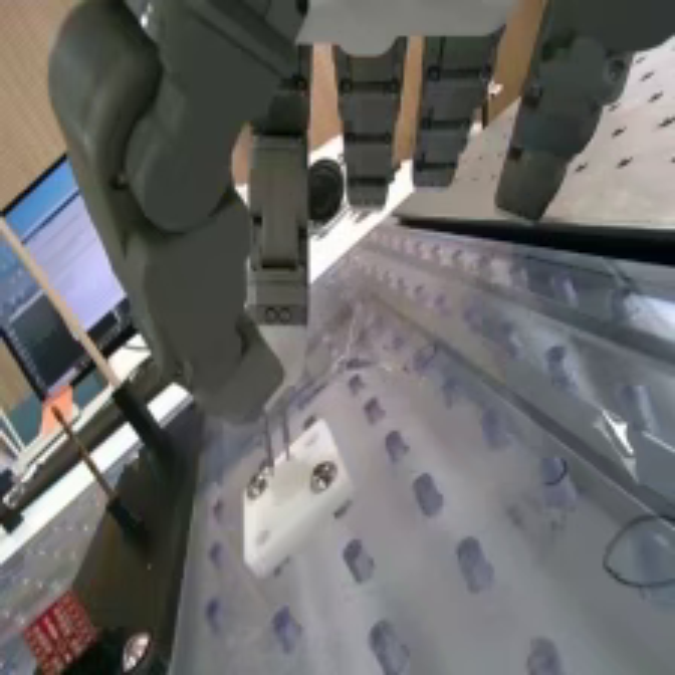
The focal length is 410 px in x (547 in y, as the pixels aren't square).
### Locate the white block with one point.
column 287, row 522

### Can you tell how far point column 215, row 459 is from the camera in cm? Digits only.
22.9

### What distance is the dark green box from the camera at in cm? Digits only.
not in the image

